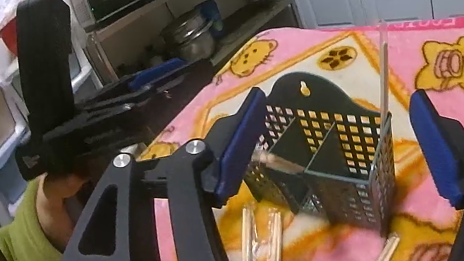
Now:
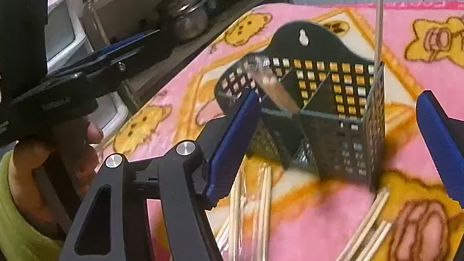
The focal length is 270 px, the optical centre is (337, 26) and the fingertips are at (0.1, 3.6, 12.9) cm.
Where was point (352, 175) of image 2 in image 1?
[361, 221]
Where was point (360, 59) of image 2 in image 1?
[365, 111]
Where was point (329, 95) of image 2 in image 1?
[335, 143]
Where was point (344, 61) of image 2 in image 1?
[349, 113]
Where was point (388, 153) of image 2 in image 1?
[399, 196]
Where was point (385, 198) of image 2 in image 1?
[396, 243]
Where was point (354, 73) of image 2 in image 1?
[360, 123]
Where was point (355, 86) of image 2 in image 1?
[362, 135]
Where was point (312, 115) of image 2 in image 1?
[317, 173]
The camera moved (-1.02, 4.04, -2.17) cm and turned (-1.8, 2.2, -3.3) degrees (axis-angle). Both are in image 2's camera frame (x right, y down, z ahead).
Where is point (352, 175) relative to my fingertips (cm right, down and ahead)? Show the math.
Same point in image 1: (361, 221)
Lens distortion: too large to triangulate
Estimated depth ≈ 25.5 cm
Right of the camera ≈ 1.6 cm
Down from the camera ≈ 15.8 cm
From the fingertips = (right, down, depth) - fingertips = (1.6, 15.8, 25.5) - (0.1, 3.6, 12.9) = (1.5, 12.2, 12.6) cm
Between the fingers? no
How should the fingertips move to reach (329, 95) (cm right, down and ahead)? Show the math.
Same point in image 1: (335, 143)
Lens distortion: too large to triangulate
Estimated depth ≈ 28.8 cm
Right of the camera ≈ -0.9 cm
Down from the camera ≈ 7.6 cm
From the fingertips = (right, down, depth) - fingertips = (-0.9, 7.6, 28.8) - (0.1, 3.6, 12.9) = (-1.0, 4.0, 15.9) cm
Between the fingers? no
